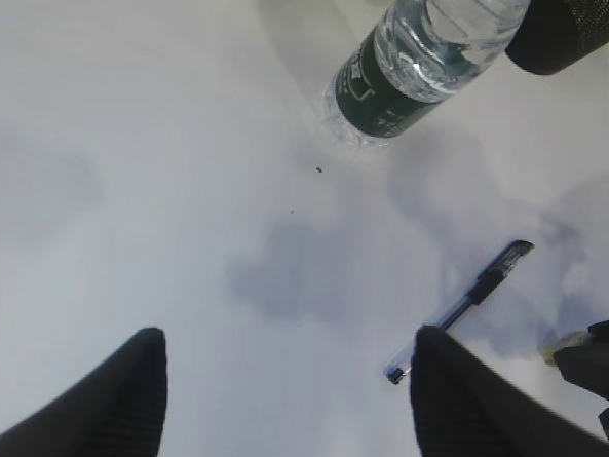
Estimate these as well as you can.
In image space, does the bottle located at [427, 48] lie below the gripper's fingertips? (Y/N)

N.

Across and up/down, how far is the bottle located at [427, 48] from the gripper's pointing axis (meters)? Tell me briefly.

Shift 0.068 m to the right and 0.066 m up.

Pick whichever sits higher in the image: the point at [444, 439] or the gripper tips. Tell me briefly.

In the image, the gripper tips appear higher than the point at [444, 439].

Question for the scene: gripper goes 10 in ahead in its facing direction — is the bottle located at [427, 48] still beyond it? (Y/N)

N

